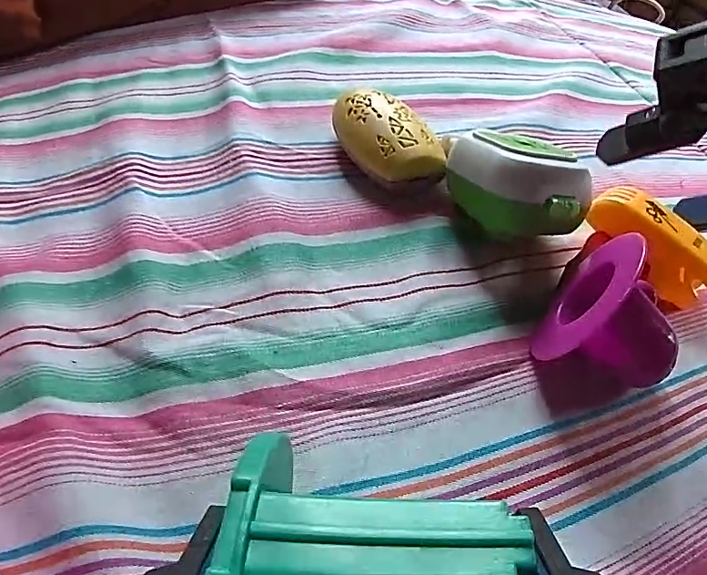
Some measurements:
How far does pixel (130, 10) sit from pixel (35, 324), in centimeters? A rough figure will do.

From pixel (35, 324) to pixel (130, 10) it is 30cm.

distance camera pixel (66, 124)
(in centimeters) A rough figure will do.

The camera is separated from pixel (66, 124) by 27cm.

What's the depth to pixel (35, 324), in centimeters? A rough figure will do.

From where the picture was taken, pixel (35, 324) is about 17cm away.

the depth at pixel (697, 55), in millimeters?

Relative to the camera, pixel (697, 55) sits at a depth of 148mm.

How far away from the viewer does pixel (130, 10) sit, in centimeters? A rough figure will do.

Pixel (130, 10) is at a depth of 36cm.

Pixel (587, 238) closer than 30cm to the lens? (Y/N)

Y.

